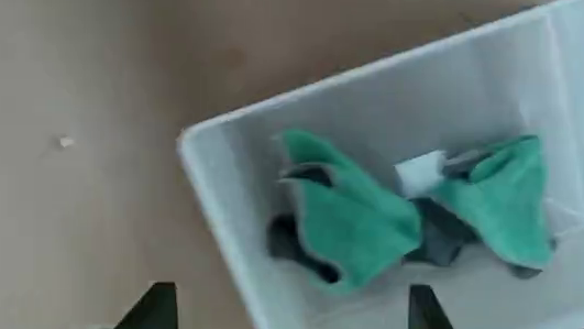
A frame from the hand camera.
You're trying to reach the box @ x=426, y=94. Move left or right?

Right.

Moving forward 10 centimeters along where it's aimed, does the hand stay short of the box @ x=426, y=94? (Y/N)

Y.

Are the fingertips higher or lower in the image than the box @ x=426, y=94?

Lower.

